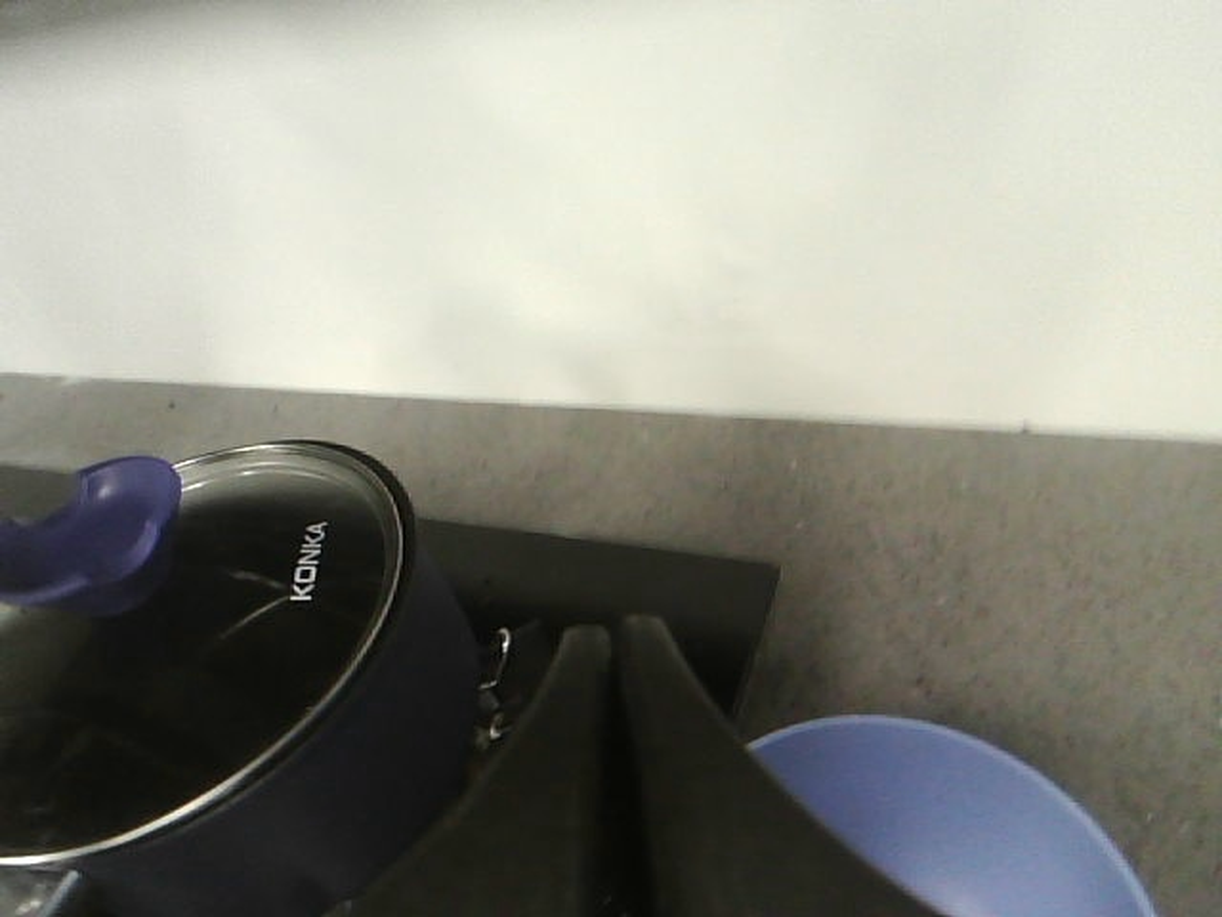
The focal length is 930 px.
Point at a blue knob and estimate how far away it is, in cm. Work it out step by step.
Pixel: (86, 535)
Edge pixels: (91, 467), (91, 616)
Size in the image = 616 - 467 = 149 px
Actual size: about 5.0 cm
Distance from the camera = focal length * actual size / size in the image = 930 * 5.0 / 149 = 31.2 cm
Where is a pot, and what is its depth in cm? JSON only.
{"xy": [230, 765], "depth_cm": 27.0}
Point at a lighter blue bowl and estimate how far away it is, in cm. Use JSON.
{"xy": [946, 812], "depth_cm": 30.8}
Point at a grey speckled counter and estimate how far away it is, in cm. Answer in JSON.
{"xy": [955, 554], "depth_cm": 43.3}
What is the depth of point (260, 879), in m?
0.287
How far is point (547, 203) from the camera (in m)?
0.485
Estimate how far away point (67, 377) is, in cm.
75.3
